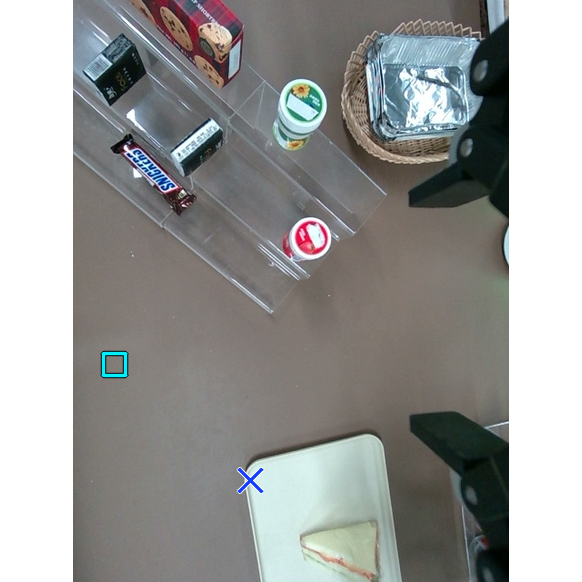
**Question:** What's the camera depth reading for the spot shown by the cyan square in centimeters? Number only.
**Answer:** 56

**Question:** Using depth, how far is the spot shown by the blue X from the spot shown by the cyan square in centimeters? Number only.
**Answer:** 29

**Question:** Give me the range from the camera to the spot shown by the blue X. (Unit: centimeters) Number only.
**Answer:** 60

